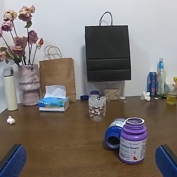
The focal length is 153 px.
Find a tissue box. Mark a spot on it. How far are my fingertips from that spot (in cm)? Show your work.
Where the fingertips would meet: pixel (89, 140), depth ≈ 13.1 cm
Tissue box: pixel (54, 103), depth ≈ 71.2 cm
Forward = object depth - fingertip depth = 71.2 - 13.1 = 58.1 cm
Right of the fingertips ≈ -16.8 cm
Down from the fingertips ≈ -2.3 cm
Total distance = sqrt(forward^2 + right^2 + down^2) = sqrt(58.1^2 + (-16.8)^2 + (-2.3)^2) = 60.5 cm
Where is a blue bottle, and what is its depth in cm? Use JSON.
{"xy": [114, 134], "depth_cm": 36.8}
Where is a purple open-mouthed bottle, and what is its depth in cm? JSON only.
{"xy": [133, 141], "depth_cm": 30.8}
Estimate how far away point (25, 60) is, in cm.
83.3
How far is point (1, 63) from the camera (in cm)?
86.0
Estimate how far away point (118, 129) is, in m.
0.374
